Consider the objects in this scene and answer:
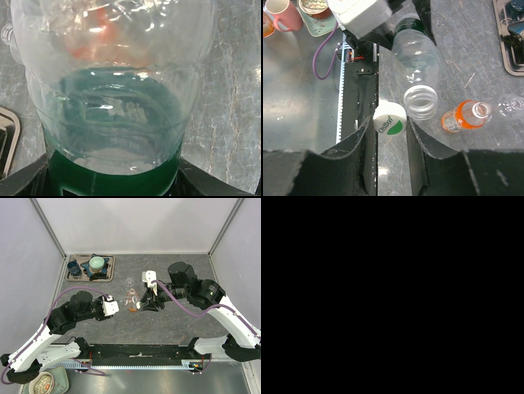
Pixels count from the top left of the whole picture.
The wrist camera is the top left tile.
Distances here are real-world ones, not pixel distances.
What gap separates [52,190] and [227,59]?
0.348m

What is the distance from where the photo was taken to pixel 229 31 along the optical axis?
388 millimetres

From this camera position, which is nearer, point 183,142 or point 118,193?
point 118,193

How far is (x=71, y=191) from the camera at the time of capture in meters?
0.082

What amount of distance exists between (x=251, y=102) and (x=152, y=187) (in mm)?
330

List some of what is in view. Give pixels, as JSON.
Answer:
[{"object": "clear bottle", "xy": [115, 118]}]

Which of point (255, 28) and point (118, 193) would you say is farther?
point (255, 28)

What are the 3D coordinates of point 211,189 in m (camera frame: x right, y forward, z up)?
(0.025, 0.079, -0.029)

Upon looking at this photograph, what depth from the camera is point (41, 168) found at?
0.096 metres

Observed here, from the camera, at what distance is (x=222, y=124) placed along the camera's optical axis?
0.374 metres

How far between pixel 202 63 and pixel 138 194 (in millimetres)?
345

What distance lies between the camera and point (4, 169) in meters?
0.505

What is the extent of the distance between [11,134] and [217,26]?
44.2 centimetres

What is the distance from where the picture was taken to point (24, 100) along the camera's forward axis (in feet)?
1.691

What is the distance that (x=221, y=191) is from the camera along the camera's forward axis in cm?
7.7

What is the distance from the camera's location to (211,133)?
14.85 inches

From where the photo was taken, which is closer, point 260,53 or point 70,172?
point 70,172

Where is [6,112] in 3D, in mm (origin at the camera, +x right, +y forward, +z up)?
(-264, 519, -31)
